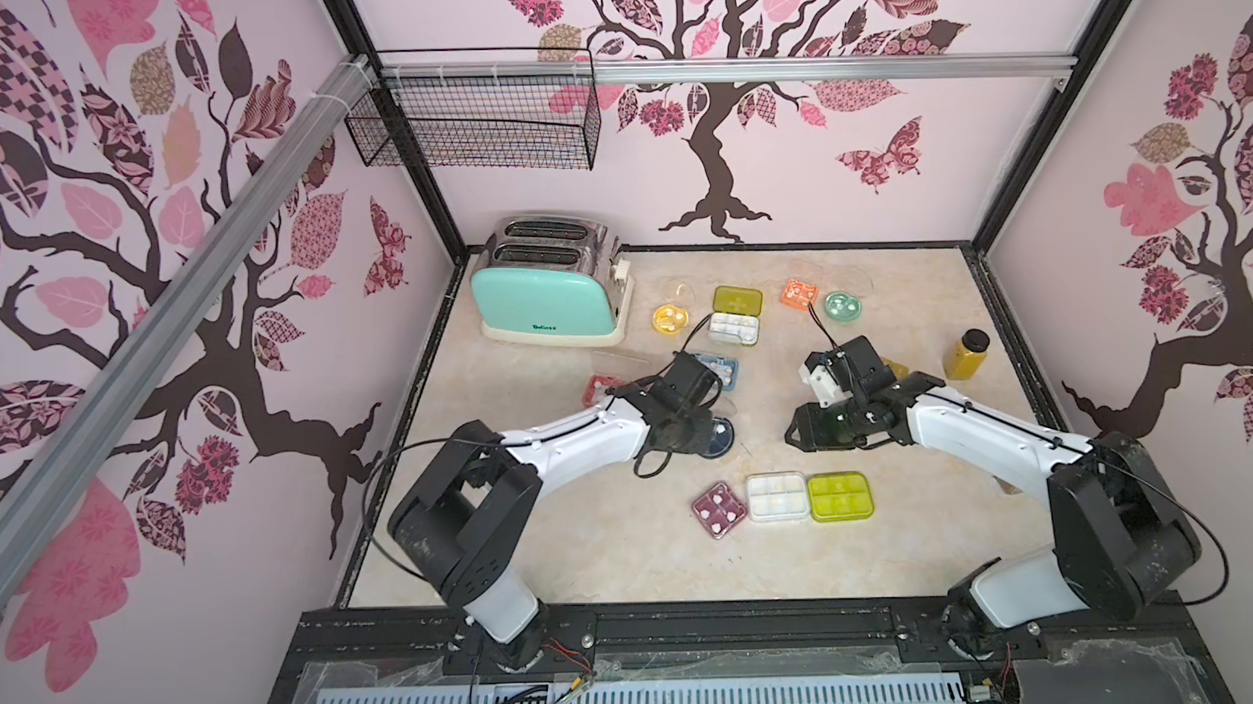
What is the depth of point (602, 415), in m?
0.590
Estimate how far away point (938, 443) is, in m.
0.608
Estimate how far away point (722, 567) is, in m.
0.815
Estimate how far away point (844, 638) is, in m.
0.769
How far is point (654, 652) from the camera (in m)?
0.741
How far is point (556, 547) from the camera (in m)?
0.837
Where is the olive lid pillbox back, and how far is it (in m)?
(735, 317), 1.103 m
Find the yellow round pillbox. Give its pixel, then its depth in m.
(670, 320), 1.096 m
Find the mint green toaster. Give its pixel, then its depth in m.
(552, 281), 0.978 m
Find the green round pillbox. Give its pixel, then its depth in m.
(840, 306), 1.127 m
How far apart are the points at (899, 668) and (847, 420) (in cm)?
33.1
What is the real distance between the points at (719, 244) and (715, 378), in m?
0.569
